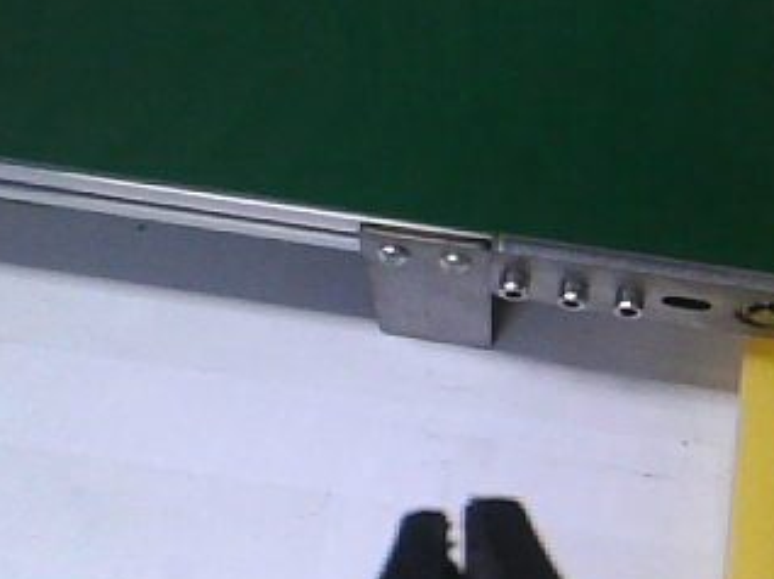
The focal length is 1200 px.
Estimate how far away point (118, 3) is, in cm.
31.6
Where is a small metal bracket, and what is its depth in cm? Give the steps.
Pixel: (429, 278)
Endpoints: (370, 279), (491, 293)
Apparent span = sqrt((491 - 370)^2 + (293 - 279)^2) = 122 px
Actual span: about 3.3 cm
Distance from the camera = focal length * actual span / apparent span = 1200 * 3.3 / 122 = 32.5 cm
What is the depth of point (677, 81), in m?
0.301
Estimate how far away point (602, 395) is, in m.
0.342
